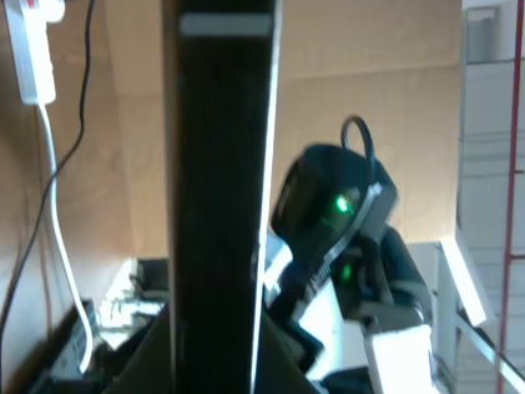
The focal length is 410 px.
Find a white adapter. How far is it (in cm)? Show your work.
Location: (33, 3)
Endpoints: (9, 27), (61, 18)
Size in pixels = √((61 - 9)² + (27 - 18)²) = 53 px
Physical size ≈ 6.8 cm
Distance from the camera = focal length · physical size / size in pixels = 410 · 6.8 / 53 = 52.6 cm
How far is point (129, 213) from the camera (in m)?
1.00
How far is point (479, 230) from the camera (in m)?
2.84
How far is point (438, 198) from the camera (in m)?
0.92
